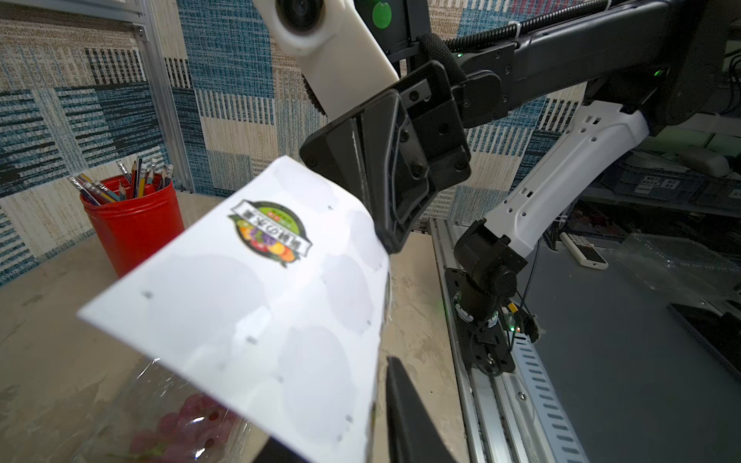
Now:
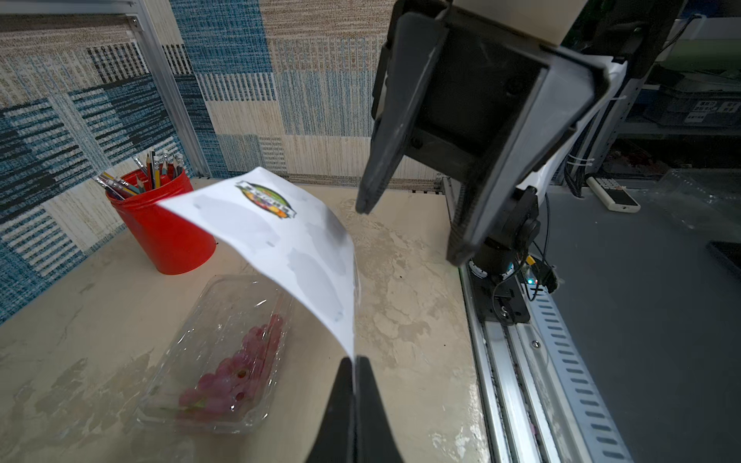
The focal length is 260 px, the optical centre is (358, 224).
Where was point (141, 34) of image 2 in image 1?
[145, 43]
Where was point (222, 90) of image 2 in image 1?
[220, 108]
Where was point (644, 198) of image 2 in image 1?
[611, 257]
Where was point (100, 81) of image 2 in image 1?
[92, 82]
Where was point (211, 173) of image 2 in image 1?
[194, 187]
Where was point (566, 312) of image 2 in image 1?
[548, 363]
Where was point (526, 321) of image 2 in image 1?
[511, 370]
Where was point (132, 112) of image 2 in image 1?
[121, 116]
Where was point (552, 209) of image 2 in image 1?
[530, 259]
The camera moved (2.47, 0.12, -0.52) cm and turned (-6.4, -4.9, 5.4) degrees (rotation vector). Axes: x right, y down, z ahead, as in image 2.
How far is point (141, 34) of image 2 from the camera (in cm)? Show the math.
In image 1: (145, 43)
Lens distortion: small, but non-square pixels can throw off triangulation
Depth by eye ≈ 60.8 cm
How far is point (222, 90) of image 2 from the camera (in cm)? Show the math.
In image 1: (220, 108)
Lens distortion: small, but non-square pixels can throw off triangulation
Depth by eye ≈ 67.1 cm
